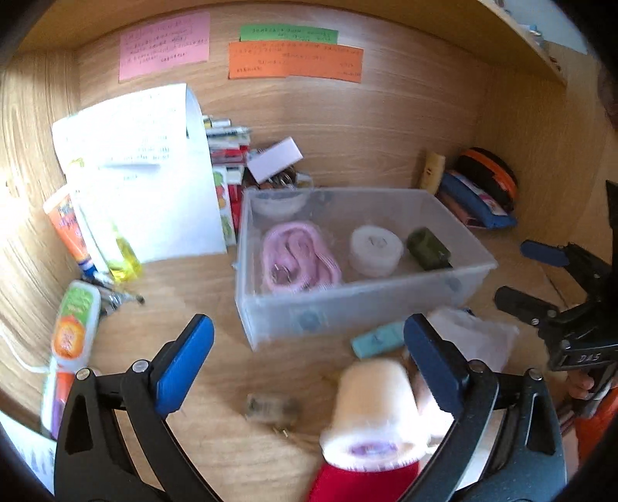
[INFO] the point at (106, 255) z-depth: 209 millimetres.
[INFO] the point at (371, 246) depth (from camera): 267 millimetres.
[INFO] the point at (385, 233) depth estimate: 288 millimetres.
